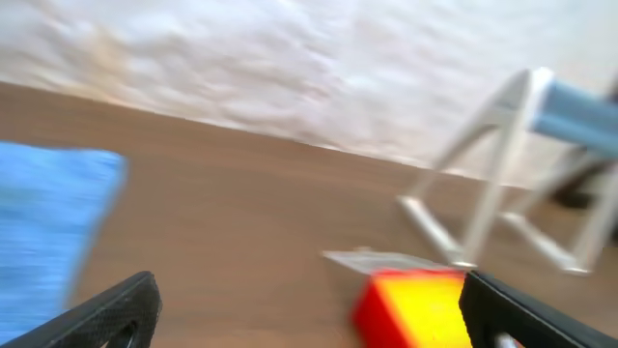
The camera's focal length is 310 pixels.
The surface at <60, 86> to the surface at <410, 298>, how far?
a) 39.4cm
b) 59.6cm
b
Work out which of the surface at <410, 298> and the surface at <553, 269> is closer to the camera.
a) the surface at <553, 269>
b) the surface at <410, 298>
b
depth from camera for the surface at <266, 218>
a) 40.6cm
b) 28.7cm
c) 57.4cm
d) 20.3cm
a
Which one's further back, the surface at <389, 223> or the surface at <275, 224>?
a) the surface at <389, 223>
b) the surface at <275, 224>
a
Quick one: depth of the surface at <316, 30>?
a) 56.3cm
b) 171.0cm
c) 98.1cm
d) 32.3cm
a
